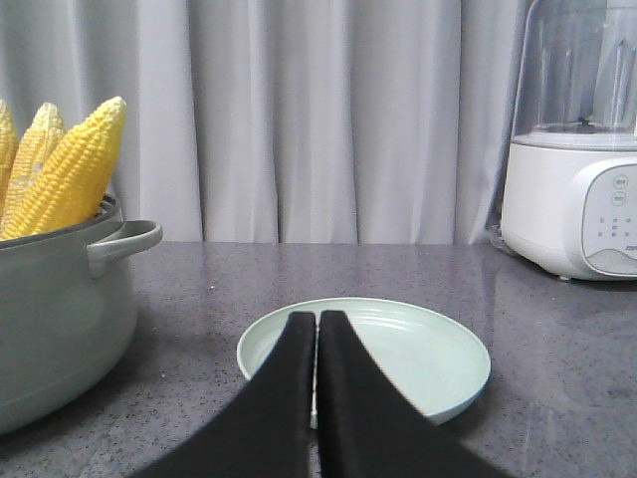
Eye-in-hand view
**From which side should air be blown at the cob to move it away from the photo's middle, right or left?**
right

**If you push the cob sideways from its left side, as seen from the camera, does it move toward the gripper or away from the gripper?**
toward the gripper

